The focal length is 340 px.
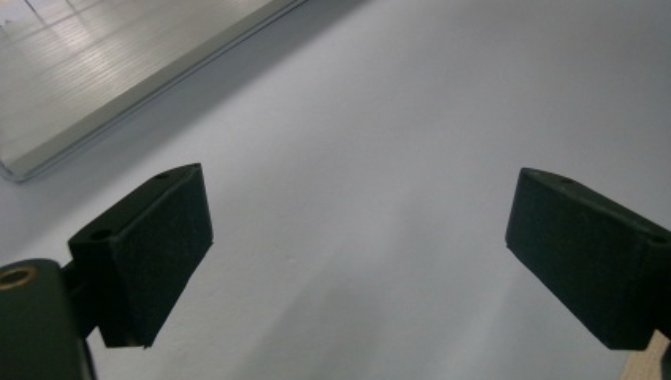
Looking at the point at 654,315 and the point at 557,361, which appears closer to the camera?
the point at 654,315

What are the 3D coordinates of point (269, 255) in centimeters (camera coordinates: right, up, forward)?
(-2.8, -2.9, 15.2)

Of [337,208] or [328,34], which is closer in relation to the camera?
[337,208]

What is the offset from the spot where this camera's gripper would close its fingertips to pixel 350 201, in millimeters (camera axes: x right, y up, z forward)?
(-3, 1, 53)

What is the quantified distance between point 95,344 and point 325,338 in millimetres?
90

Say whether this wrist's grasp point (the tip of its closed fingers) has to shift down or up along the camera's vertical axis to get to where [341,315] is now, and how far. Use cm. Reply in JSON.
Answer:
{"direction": "down", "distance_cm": 4.3}

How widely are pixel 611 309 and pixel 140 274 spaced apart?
0.094 meters

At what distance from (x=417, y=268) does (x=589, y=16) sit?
0.235m

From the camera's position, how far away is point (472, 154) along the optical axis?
0.178 metres

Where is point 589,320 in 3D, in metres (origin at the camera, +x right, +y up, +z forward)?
(0.053, -0.027, 0.071)

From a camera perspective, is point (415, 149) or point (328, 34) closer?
point (415, 149)

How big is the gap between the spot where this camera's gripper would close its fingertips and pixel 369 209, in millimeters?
51

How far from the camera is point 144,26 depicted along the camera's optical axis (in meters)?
0.245

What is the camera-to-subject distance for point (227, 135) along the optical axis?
0.196m

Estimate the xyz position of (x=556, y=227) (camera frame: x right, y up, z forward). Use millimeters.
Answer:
(51, -9, 79)

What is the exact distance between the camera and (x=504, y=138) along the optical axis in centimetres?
18.3

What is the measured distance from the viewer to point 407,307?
0.444ft

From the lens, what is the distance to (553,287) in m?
0.080

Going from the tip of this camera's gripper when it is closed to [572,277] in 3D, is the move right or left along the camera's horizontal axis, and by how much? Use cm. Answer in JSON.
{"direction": "right", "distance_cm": 4.2}

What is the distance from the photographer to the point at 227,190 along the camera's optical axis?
174 millimetres

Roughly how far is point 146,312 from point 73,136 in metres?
0.170

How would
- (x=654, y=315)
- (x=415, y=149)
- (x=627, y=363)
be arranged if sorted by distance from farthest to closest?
(x=415, y=149), (x=627, y=363), (x=654, y=315)

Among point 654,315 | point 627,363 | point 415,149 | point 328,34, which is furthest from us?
point 328,34

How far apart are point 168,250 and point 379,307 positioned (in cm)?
8.7

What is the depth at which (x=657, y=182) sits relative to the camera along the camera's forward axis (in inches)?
6.37

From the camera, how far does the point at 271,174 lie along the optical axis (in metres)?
0.178

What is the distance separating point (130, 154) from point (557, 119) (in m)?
0.240
